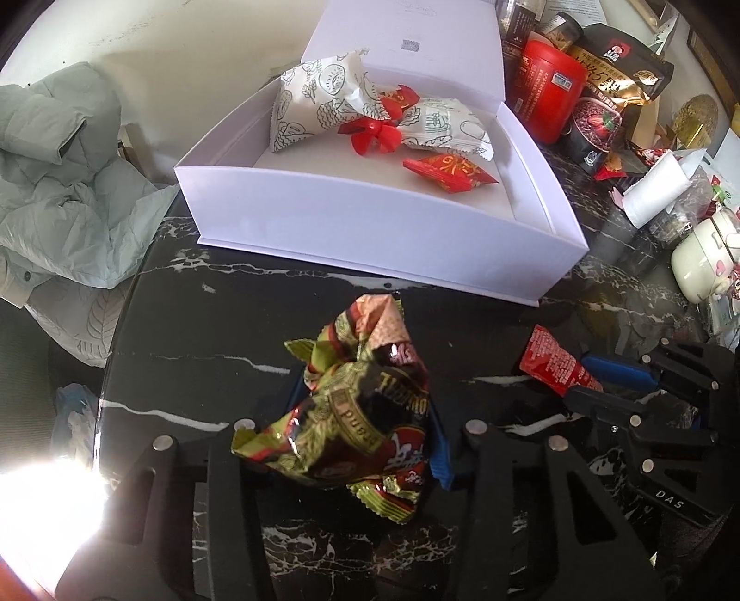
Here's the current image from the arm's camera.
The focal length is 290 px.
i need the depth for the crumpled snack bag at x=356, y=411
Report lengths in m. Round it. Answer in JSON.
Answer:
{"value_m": 0.07}
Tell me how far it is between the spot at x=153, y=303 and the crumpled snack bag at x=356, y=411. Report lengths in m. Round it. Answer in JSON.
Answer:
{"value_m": 0.14}
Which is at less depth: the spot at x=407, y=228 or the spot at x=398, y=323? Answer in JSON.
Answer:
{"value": "spot at x=398, y=323"}
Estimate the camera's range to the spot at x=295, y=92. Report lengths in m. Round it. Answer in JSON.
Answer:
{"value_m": 0.18}
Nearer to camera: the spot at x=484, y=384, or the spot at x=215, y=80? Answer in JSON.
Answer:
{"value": "spot at x=484, y=384"}
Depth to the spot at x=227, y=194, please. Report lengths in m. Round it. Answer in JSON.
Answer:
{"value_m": 0.12}
